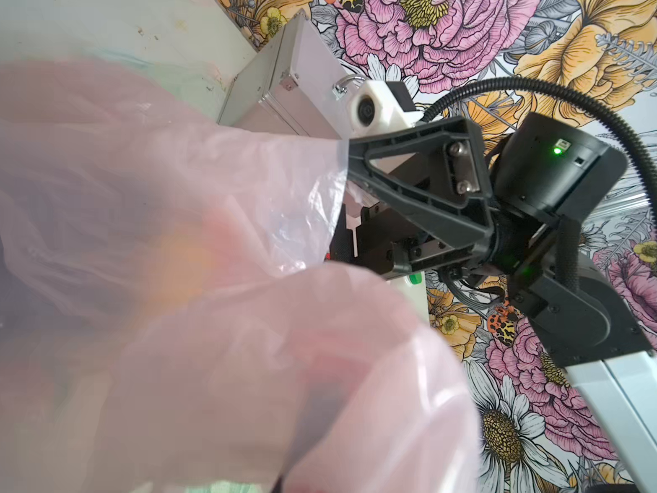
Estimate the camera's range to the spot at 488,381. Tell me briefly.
I'd estimate 80.1 cm.
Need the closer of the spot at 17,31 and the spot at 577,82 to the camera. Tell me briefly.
The closer one is the spot at 17,31.
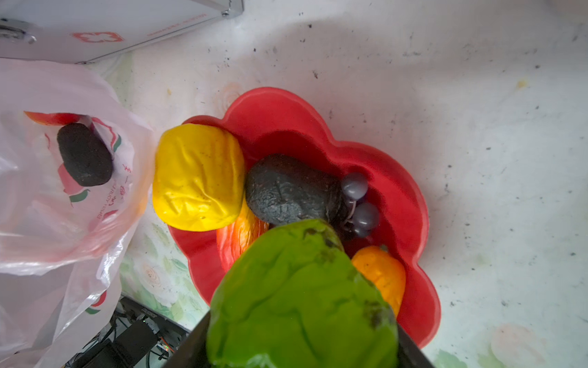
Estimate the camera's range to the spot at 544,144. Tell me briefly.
I'd estimate 13.4 cm.
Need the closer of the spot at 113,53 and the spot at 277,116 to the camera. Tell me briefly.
The closer one is the spot at 277,116.
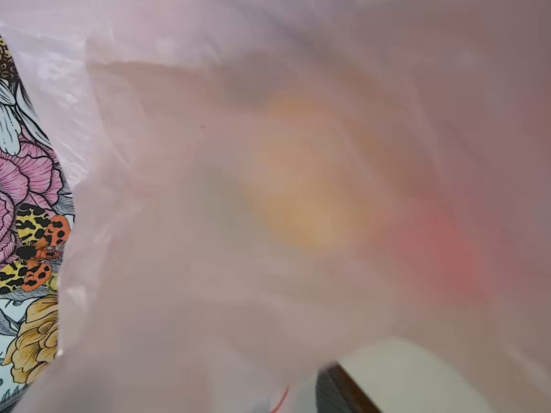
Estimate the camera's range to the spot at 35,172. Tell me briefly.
I'd estimate 39.8 cm.
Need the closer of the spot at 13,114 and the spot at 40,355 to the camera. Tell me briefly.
The closer one is the spot at 13,114.
